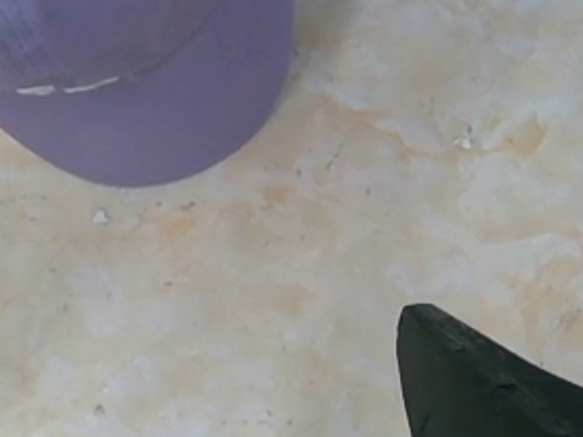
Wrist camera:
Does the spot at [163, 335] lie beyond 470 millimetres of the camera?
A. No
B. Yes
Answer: A
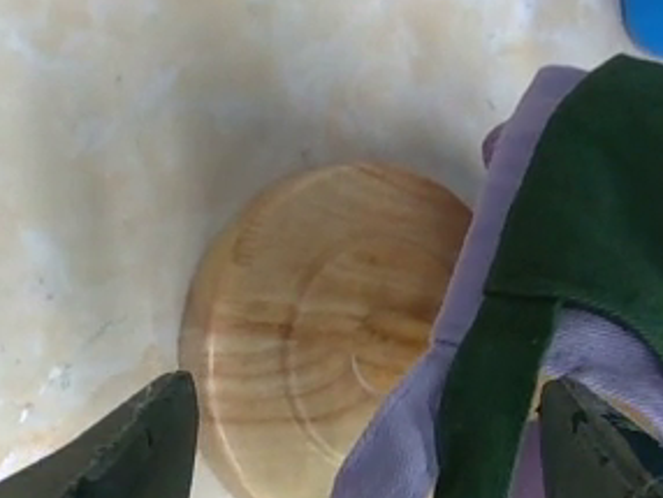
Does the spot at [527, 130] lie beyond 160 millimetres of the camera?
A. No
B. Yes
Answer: B
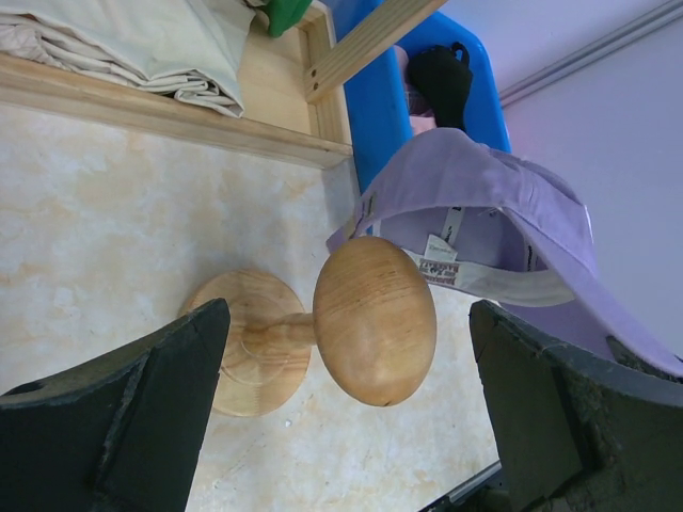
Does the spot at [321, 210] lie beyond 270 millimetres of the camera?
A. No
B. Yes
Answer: B
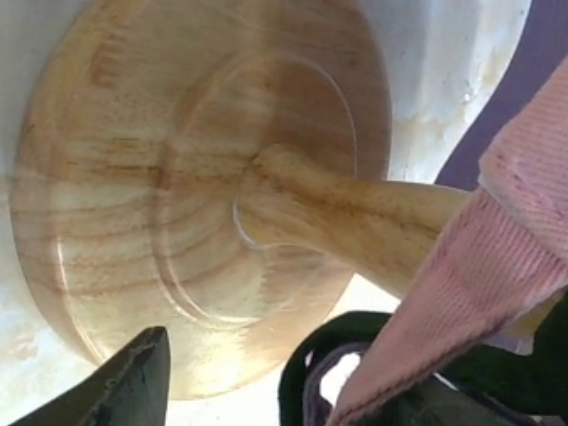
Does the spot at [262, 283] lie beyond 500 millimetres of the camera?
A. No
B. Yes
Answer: A
